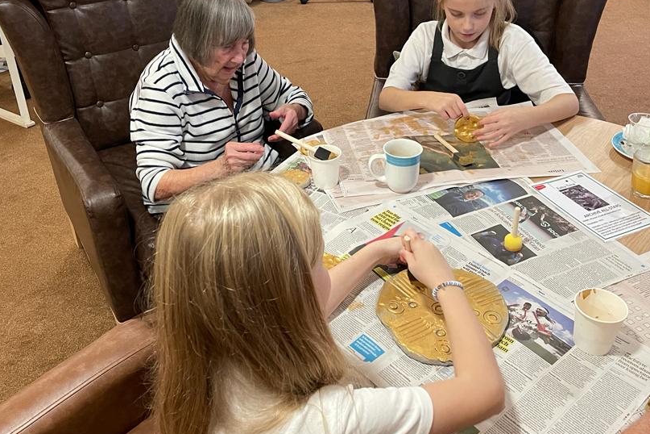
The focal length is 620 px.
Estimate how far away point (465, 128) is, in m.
1.593
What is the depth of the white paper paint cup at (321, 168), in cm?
139.9
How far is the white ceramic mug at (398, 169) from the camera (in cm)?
137.3
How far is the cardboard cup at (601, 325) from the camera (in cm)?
98.4
